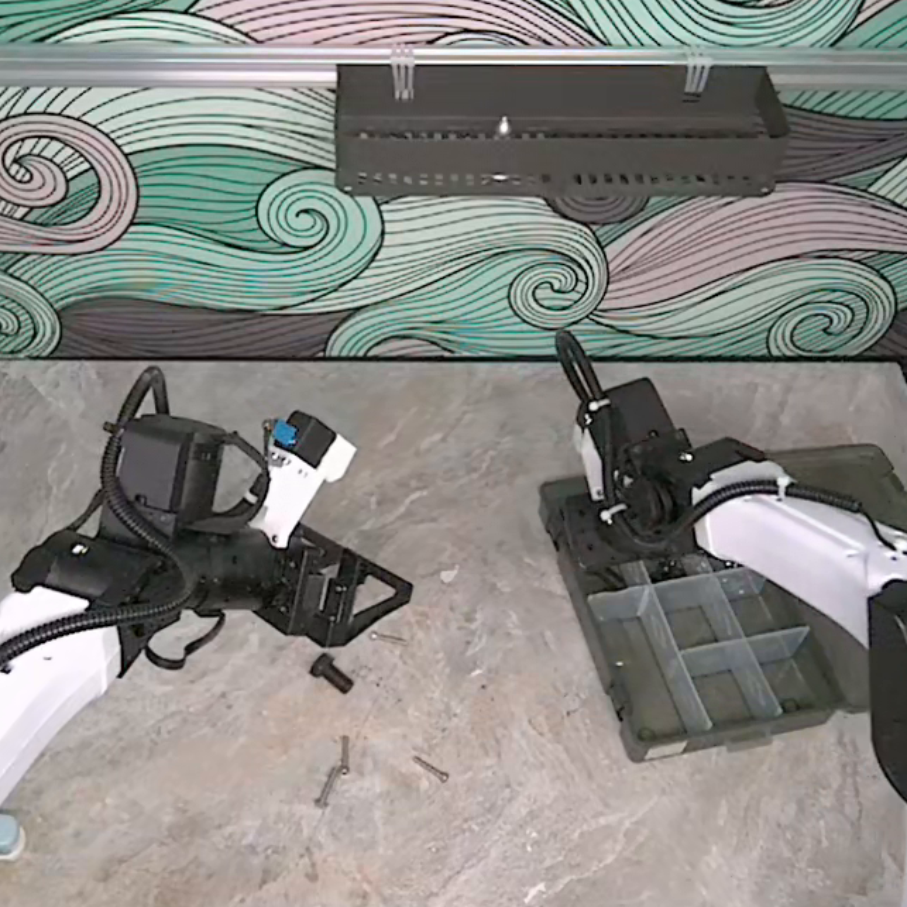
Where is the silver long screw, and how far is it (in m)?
(346, 742), 0.932 m
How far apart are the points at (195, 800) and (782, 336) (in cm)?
86.4
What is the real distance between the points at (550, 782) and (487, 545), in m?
0.258
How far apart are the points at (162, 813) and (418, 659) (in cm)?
26.8
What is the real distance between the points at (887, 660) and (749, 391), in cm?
72.0
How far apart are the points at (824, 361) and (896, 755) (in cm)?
79.3
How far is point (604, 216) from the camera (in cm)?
113.1
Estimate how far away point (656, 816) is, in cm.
89.2
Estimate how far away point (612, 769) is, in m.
0.912
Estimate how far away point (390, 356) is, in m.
1.256
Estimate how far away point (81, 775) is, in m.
0.910
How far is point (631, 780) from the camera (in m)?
0.909
